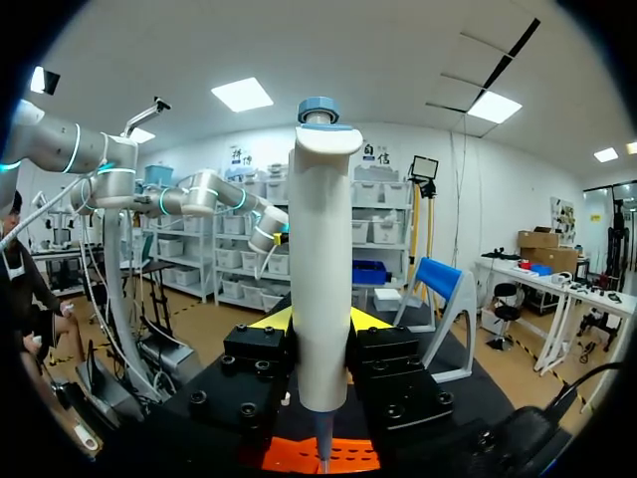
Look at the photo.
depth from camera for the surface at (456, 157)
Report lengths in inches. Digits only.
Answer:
96.8
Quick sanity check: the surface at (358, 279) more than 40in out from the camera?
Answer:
yep
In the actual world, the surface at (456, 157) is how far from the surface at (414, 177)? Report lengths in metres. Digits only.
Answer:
1.315
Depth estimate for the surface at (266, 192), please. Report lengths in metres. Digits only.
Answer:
2.382
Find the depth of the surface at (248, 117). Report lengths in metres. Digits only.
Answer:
2.569
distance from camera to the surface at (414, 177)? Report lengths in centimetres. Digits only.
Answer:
186.5
